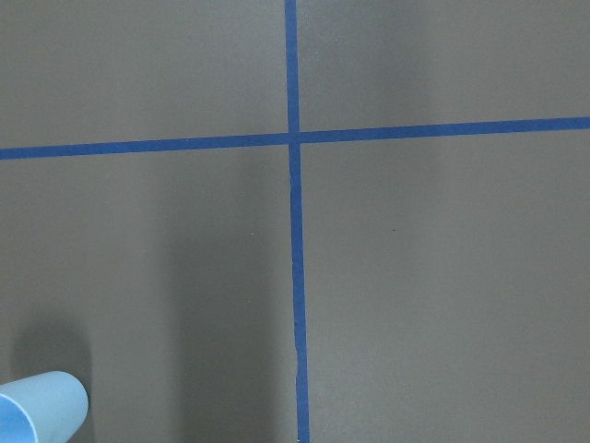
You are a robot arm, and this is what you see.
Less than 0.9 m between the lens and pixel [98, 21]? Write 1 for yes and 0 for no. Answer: 1
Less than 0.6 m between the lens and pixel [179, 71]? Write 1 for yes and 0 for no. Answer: 1
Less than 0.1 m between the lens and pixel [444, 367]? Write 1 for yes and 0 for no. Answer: 0
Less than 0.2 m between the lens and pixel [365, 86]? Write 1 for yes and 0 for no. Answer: 0
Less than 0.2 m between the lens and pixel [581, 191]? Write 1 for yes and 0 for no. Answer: 0
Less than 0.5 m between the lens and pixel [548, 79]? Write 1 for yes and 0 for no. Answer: 1
